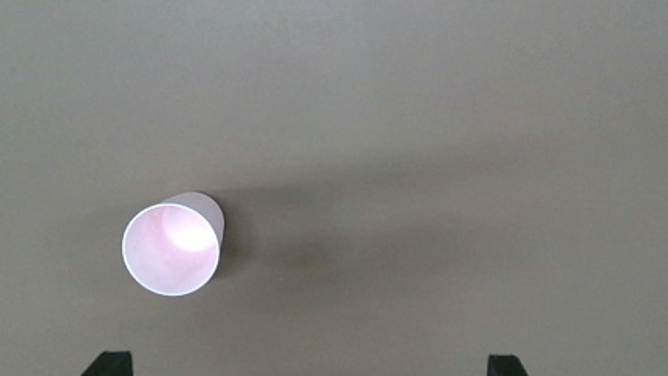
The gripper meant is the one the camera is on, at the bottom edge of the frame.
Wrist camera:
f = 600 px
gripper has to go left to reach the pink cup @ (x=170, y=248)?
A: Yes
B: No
A
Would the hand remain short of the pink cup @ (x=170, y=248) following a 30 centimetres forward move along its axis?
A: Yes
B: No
A
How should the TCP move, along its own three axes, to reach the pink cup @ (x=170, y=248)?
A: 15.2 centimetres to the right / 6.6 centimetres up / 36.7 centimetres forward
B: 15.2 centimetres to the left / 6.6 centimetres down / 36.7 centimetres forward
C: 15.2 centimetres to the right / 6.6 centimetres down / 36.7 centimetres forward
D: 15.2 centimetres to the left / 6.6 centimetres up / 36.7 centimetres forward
B
